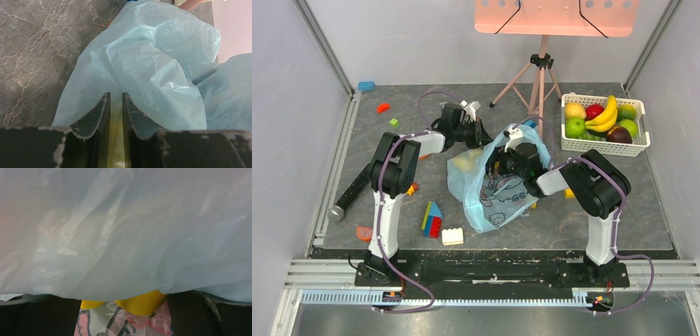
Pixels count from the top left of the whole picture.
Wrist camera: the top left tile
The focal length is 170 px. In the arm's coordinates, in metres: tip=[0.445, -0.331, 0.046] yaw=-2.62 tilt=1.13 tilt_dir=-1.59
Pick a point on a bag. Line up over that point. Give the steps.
Bag: at (153, 65)
Spot straight below the gripper: (115, 95)
Gap right in the image ≈ 0.014 m
Gap up in the image ≈ 0.026 m
Image right, in the arm's axes = (cos(yaw), sin(yaw)) = (cos(-2.62), sin(-2.62)) = (-0.867, -0.498)
Image up, in the arm's axes = (-sin(yaw), cos(yaw)) = (0.498, -0.867)
Move = gap right × image right + gap up × image up = 0.014 × (-0.867, -0.498) + 0.026 × (0.498, -0.867) = (0.001, -0.030) m
Target = tip + move = (0.445, -0.331) + (0.001, -0.030) = (0.446, -0.361) m
Length of the move = √(0.001² + (-0.030)²) = 0.030 m
Lined up before the move (within 0.02 m)? 0.030 ≥ 0.02, so no
